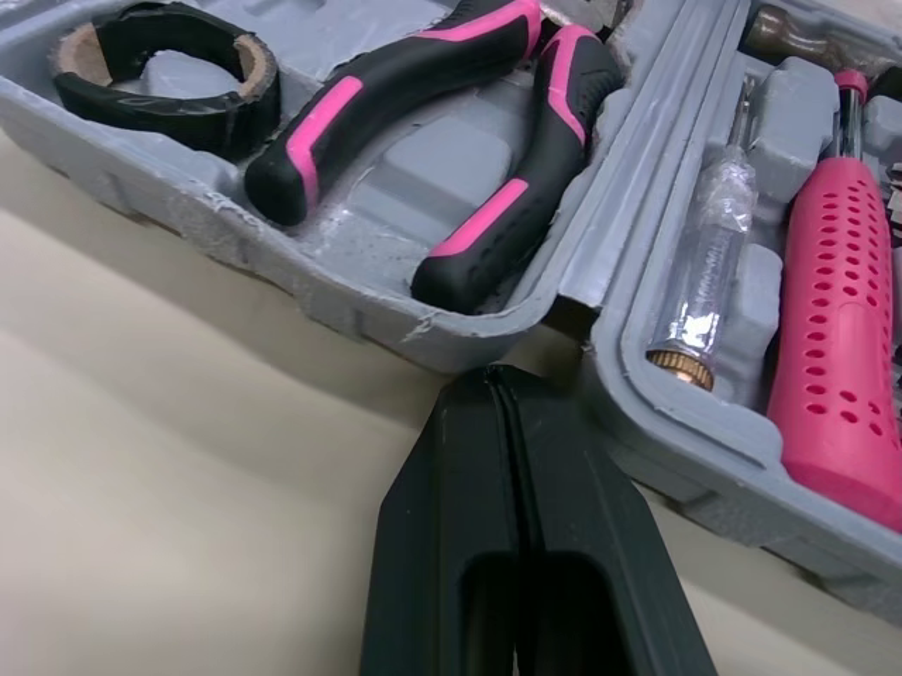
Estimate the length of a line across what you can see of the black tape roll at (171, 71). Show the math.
Real size ≈ 4.3 cm
Edges: (62, 41), (279, 102)
Size in the image = √((279 - 62)² + (102 - 41)²) = 225 px
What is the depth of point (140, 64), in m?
0.120
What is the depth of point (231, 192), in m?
0.098
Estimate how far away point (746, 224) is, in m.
0.121
